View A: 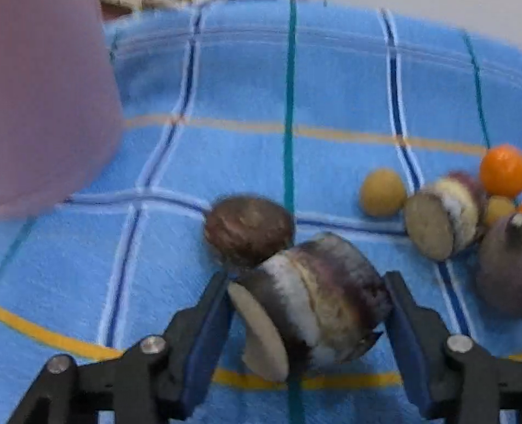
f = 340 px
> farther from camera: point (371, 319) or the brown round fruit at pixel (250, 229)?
the brown round fruit at pixel (250, 229)
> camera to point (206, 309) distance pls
approximately 9.8 cm
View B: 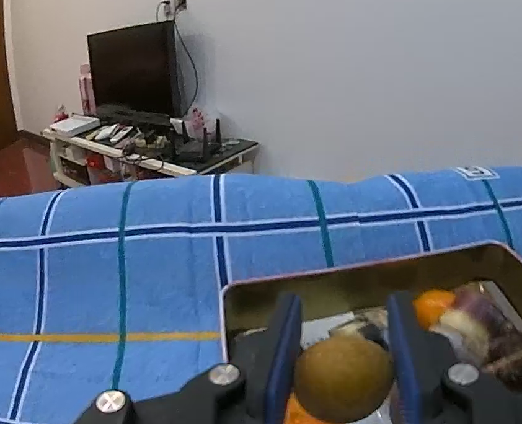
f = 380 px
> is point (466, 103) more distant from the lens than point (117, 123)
no
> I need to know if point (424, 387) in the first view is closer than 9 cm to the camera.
yes
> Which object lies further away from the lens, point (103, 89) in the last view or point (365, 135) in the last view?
point (103, 89) in the last view
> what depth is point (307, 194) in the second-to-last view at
approximately 17.9 cm
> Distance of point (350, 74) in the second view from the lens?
approximately 122.3 cm
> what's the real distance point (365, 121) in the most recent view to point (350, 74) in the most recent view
approximately 17.3 cm
